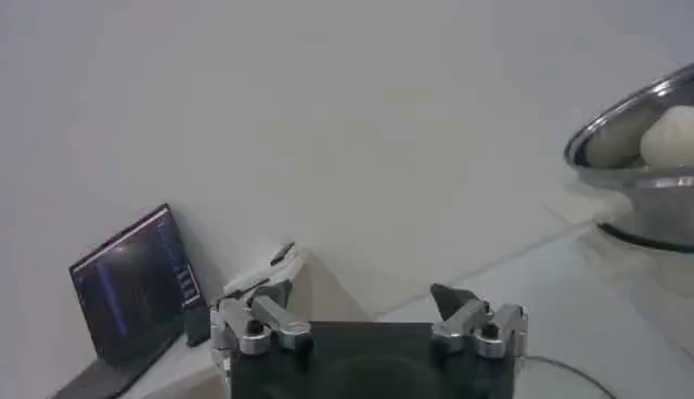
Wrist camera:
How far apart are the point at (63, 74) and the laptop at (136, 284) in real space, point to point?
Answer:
Around 48.9 centimeters.
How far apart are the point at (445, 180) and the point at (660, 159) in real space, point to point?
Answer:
Around 33.2 centimeters.
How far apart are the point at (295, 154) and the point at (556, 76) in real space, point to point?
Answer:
Around 48.5 centimeters.
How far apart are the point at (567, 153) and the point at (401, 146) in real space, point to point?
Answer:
Around 32.5 centimeters.
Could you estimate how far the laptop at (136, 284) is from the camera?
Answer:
Maybe 82.5 centimeters.
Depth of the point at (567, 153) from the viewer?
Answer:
Somewhere near 38.3 centimeters.
